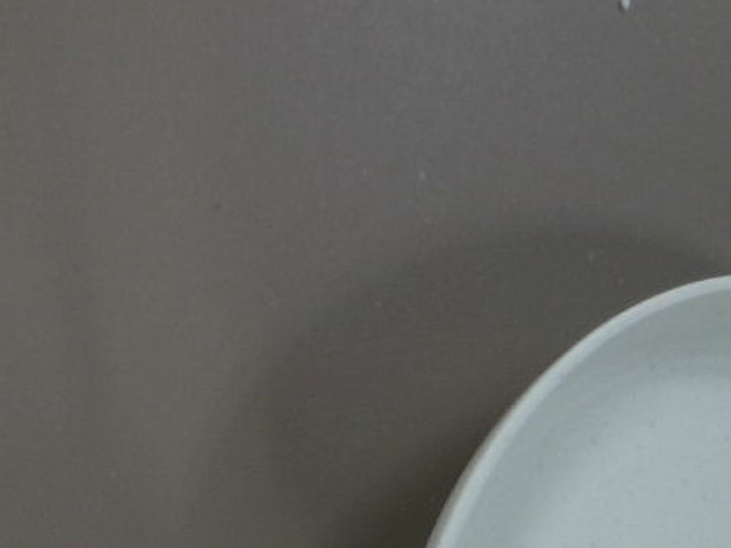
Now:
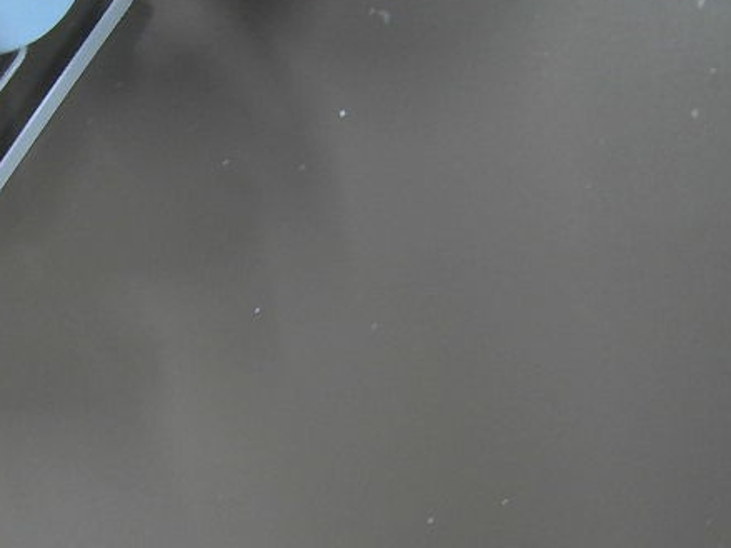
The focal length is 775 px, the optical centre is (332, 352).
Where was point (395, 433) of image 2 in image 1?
out of view
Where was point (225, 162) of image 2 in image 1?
out of view
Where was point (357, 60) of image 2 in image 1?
out of view
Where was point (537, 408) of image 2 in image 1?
out of view
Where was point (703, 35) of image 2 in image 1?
out of view
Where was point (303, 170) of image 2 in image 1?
out of view
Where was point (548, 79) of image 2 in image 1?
out of view
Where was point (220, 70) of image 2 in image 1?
out of view
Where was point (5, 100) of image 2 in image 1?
out of view
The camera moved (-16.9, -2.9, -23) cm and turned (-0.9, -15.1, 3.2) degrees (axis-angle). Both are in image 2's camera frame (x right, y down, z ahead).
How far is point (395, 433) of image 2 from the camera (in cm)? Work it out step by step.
Same point in image 1: out of view, so can't triangulate
Depth by eye ≈ 39.6 cm
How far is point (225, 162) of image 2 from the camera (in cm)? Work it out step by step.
Same point in image 1: out of view, so can't triangulate
Depth by eye ≈ 39.7 cm
